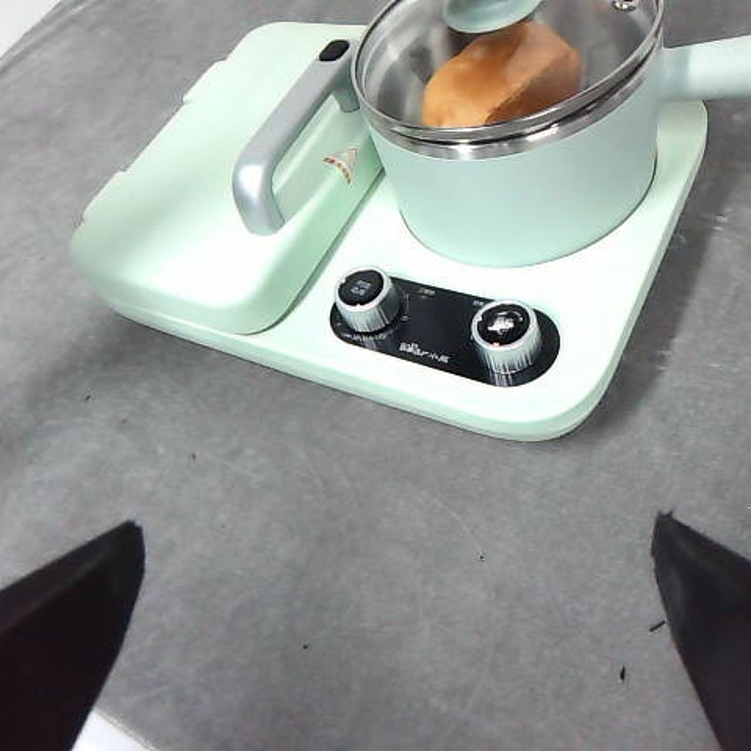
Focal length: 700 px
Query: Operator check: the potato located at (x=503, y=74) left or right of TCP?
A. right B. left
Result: A
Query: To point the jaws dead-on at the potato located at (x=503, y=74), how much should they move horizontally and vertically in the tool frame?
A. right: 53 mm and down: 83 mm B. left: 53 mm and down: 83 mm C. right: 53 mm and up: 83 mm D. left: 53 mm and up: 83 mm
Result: C
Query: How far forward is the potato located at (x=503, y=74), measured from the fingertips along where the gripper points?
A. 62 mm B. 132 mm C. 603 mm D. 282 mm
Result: D
